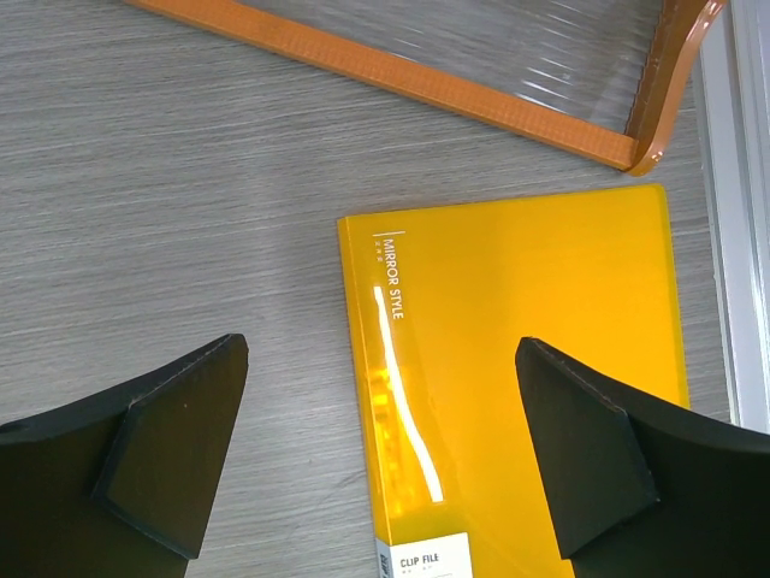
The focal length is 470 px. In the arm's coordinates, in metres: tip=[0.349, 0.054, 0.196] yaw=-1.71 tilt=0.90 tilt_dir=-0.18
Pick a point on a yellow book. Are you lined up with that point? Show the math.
Yellow book: pixel (448, 283)
Going straight down, the gripper lands at: (369, 322)
Offset right in the image ~ 0.052 m
Offset up in the image ~ 0.025 m
Image right, in the arm's axes = (cos(yaw), sin(yaw)) = (cos(-1.71), sin(-1.71)) = (-0.139, -0.990)
Image up, in the arm's axes = (-sin(yaw), cos(yaw)) = (0.990, -0.139)
Move = offset right * image right + offset up * image up = 0.052 * (-0.139, -0.990) + 0.025 * (0.990, -0.139) = (0.018, -0.055) m
Goal = tip + move = (0.349, 0.054) + (0.018, -0.055) = (0.367, -0.001) m
Length of the move = sqrt(0.018**2 + (-0.055)**2) = 0.058 m
Lined up (within 0.02 m)? 0.058 >= 0.02, so no
